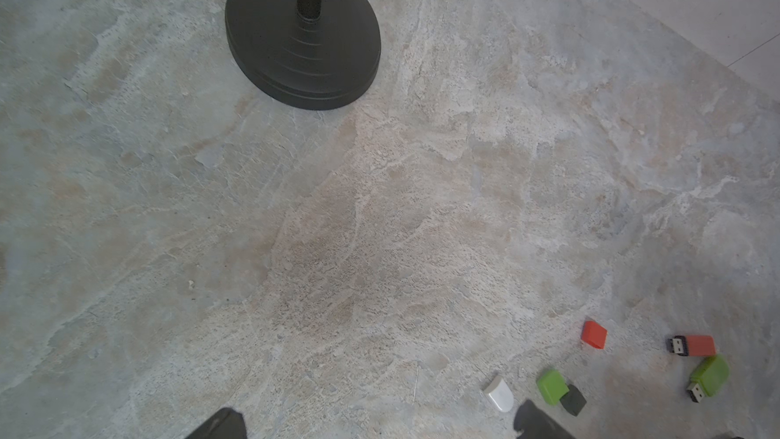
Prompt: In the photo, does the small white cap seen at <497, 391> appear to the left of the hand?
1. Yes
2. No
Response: 2. No

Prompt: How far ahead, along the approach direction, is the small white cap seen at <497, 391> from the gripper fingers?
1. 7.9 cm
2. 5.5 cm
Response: 1. 7.9 cm

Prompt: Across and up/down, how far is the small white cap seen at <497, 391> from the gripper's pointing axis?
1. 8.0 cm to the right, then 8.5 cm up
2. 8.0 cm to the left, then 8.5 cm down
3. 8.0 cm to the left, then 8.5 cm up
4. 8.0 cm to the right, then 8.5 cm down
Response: 4. 8.0 cm to the right, then 8.5 cm down

